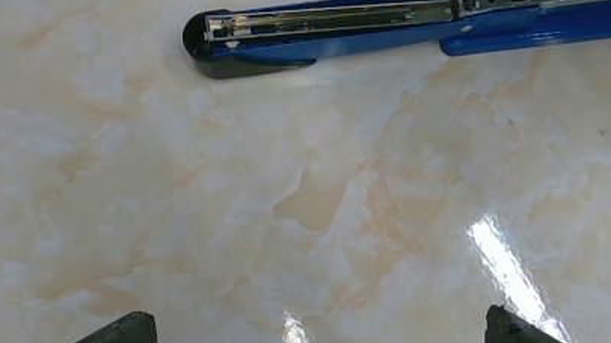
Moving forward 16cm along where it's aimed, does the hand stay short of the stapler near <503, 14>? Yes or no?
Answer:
Yes.
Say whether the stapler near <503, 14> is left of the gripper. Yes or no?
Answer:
No.
